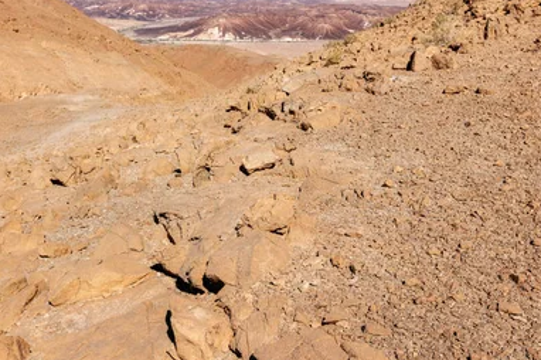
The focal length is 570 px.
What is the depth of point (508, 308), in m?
4.637
